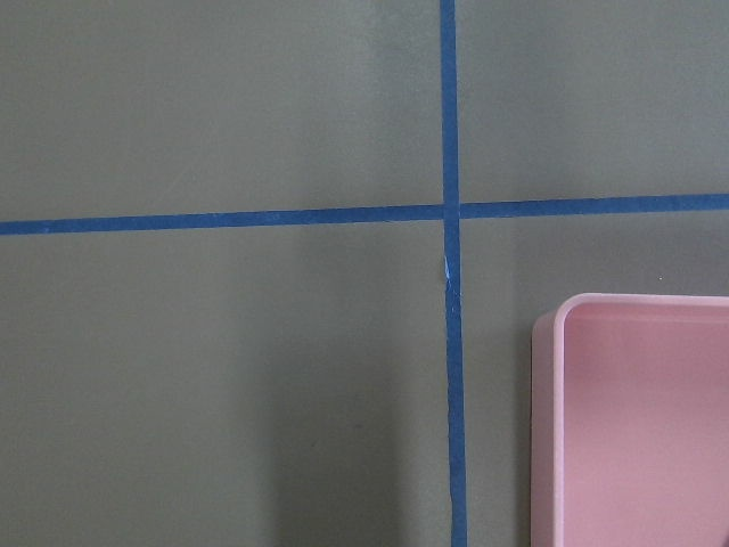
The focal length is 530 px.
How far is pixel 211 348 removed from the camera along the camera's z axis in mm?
360

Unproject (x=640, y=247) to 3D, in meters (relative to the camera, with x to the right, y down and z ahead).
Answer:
(0.172, -0.015, 0.330)

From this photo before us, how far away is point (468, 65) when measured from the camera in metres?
0.351

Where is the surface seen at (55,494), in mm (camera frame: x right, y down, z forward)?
(-217, 155, 367)

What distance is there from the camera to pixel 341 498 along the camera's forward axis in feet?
1.123

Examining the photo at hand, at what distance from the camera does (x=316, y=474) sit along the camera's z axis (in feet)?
1.134

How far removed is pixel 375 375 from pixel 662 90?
10.20 inches

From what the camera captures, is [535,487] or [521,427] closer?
[535,487]

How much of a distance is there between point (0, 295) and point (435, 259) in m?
0.315

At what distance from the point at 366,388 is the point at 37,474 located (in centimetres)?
24.3

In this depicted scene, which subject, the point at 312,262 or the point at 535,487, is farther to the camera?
the point at 312,262

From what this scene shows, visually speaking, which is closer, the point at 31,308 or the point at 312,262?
the point at 312,262

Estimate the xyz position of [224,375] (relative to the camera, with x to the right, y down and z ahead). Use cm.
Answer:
(-9.6, 7.0, 35.8)

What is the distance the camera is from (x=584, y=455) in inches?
12.73

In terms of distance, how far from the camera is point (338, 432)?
34.6 cm

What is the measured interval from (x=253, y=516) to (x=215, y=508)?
1.04 inches

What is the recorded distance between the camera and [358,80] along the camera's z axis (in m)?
0.360

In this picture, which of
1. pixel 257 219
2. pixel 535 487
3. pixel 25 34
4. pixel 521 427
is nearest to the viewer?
pixel 535 487

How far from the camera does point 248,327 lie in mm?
358

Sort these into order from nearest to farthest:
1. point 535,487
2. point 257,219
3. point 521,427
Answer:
point 535,487
point 521,427
point 257,219

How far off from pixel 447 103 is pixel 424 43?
0.044m

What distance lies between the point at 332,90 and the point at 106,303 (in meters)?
0.218

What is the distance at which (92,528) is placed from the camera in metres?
0.362
